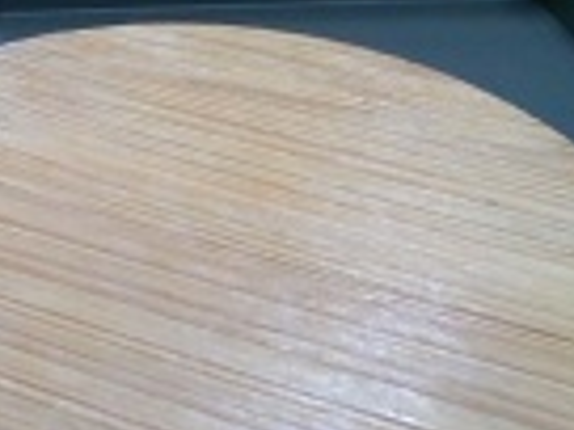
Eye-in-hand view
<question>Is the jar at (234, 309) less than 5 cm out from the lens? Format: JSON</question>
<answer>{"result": false}</answer>
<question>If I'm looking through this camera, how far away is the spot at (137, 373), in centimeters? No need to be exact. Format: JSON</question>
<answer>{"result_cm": 6}</answer>
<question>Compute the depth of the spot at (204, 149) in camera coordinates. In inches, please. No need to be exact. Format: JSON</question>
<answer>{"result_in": 3}</answer>
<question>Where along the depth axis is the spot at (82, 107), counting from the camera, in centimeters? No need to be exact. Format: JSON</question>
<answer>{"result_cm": 9}</answer>
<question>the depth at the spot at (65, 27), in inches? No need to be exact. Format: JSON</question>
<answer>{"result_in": 14}</answer>
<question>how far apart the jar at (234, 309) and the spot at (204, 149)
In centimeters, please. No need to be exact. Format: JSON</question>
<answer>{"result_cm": 2}</answer>
